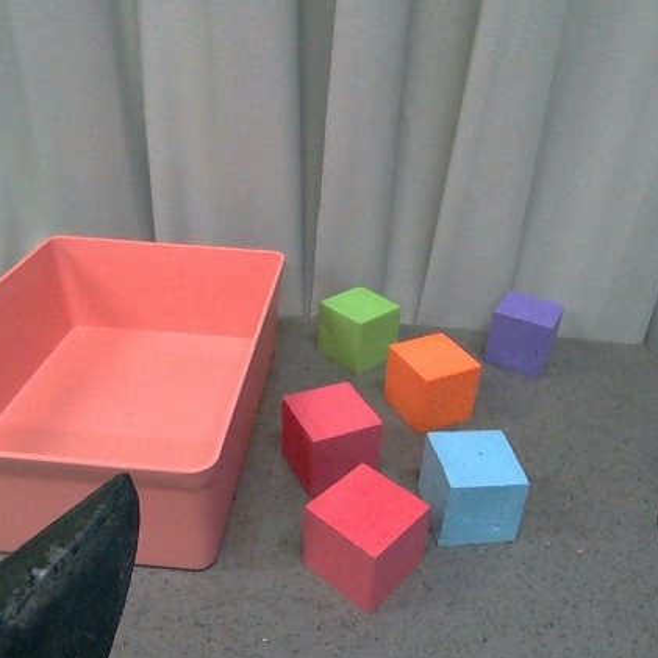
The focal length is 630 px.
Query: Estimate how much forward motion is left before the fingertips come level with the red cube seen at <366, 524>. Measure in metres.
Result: Estimated 0.219 m.
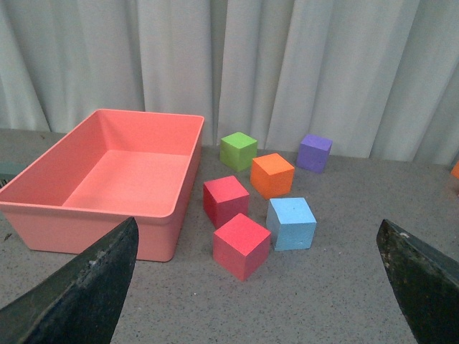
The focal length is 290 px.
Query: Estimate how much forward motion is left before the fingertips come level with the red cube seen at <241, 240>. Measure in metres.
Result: Estimated 0.219 m.
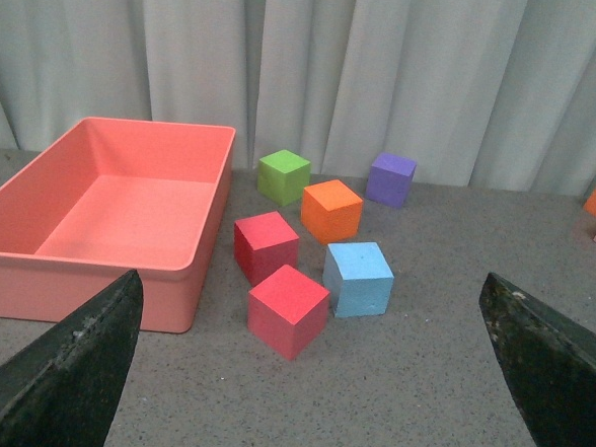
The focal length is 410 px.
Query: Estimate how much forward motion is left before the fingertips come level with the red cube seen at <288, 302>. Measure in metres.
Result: Estimated 0.220 m.
